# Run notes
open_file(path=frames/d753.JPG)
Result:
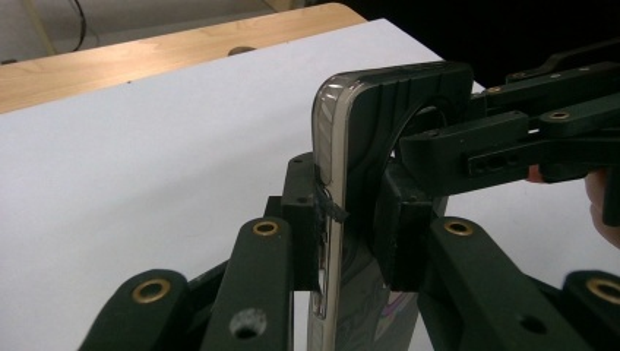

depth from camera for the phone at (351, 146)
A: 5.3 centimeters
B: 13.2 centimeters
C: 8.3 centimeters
C: 8.3 centimeters
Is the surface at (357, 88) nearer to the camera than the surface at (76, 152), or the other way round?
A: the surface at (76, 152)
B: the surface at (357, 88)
B: the surface at (357, 88)
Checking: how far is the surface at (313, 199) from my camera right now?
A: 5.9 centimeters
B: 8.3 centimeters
B: 8.3 centimeters
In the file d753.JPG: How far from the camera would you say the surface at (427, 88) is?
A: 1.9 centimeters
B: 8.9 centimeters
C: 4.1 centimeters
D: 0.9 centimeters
B: 8.9 centimeters
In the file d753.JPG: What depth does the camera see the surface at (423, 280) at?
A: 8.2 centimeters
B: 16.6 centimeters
A: 8.2 centimeters
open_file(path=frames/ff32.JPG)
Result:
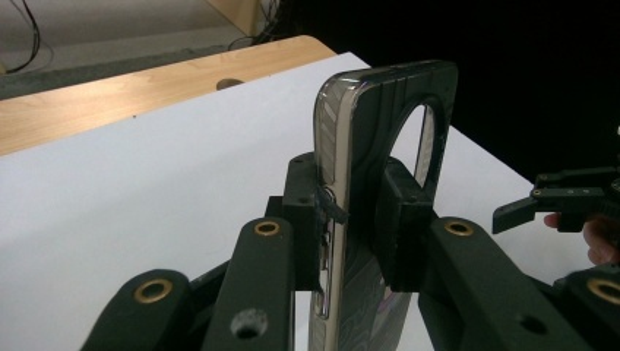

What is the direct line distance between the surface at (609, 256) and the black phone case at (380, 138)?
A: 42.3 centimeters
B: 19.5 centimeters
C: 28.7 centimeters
C: 28.7 centimeters
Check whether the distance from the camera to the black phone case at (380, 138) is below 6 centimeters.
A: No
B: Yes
A: No
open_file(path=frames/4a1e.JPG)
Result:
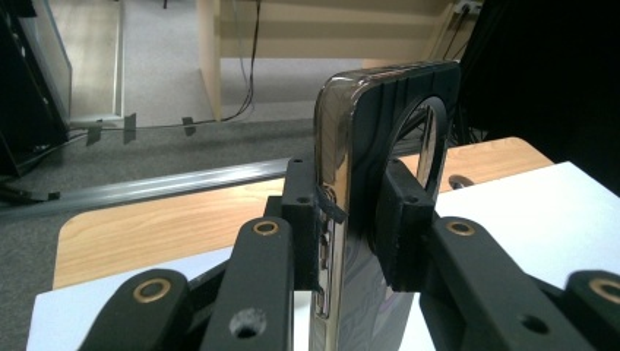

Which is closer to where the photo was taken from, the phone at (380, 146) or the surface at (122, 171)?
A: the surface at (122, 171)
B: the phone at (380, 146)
B: the phone at (380, 146)
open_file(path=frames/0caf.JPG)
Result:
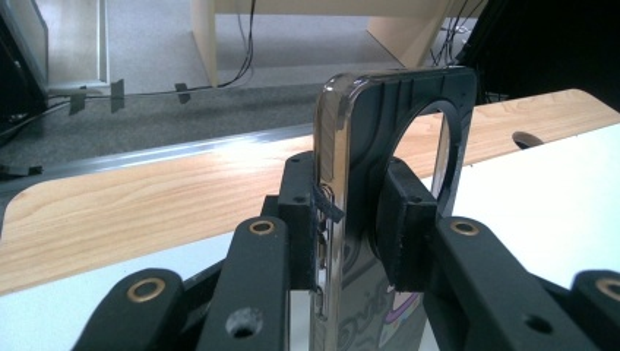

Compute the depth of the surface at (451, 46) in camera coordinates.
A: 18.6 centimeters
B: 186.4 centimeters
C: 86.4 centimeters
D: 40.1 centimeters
B: 186.4 centimeters
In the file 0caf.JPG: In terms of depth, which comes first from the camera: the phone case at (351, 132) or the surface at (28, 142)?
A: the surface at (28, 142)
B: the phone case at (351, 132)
B: the phone case at (351, 132)
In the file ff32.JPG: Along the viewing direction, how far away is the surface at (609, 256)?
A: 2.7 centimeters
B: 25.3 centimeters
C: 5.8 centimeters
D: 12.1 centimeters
B: 25.3 centimeters
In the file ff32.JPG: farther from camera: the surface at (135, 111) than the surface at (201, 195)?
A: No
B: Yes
B: Yes
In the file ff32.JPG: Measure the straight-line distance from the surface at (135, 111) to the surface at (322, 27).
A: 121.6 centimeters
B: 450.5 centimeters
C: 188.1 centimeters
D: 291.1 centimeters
A: 121.6 centimeters
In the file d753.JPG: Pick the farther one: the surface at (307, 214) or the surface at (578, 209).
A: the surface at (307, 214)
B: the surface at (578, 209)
B: the surface at (578, 209)
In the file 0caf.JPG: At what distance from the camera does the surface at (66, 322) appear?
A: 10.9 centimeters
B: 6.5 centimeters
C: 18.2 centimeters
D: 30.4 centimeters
C: 18.2 centimeters
